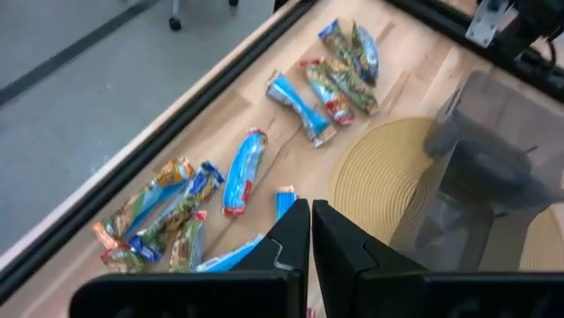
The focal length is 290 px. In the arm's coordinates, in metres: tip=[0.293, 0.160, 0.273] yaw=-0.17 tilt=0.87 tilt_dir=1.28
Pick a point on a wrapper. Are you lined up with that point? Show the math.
Wrapper: at (320, 131)
Going straight down, the gripper lands at: (261, 286)
Gap right in the picture ≈ 0.076 m
Gap up in the picture ≈ 0.211 m
Picture right, in the arm's axes = (cos(yaw), sin(yaw)) = (cos(-0.17), sin(-0.17)) = (0.986, -0.169)
Picture up, in the arm's axes = (-sin(yaw), cos(yaw)) = (0.169, 0.986)
Move = gap right · picture right + gap up · picture up = 0.076 · (0.986, -0.169) + 0.211 · (0.169, 0.986) = (0.111, 0.195) m
Goal = tip + move = (0.293, 0.160) + (0.111, 0.195) = (0.404, 0.355) m
Distance to move = √(0.111² + 0.195²) = 0.224 m
Lined up (within 0.02 m)? 0.224 ≥ 0.02, so no
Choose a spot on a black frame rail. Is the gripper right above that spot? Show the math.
Black frame rail: at (32, 259)
Going straight down, the gripper lands at: (261, 286)
Gap right in the picture ≈ -0.250 m
Gap up in the picture ≈ 0.020 m
Picture right, in the arm's axes = (cos(yaw), sin(yaw)) = (cos(-0.17), sin(-0.17)) = (0.986, -0.169)
Picture up, in the arm's axes = (-sin(yaw), cos(yaw)) = (0.169, 0.986)
Move = gap right · picture right + gap up · picture up = -0.250 · (0.986, -0.169) + 0.020 · (0.169, 0.986) = (-0.243, 0.062) m
Goal = tip + move = (0.293, 0.160) + (-0.243, 0.062) = (0.050, 0.222) m
Distance to move = √((-0.243)² + 0.062²) = 0.251 m
Lined up (within 0.02 m)? 0.251 ≥ 0.02, so no
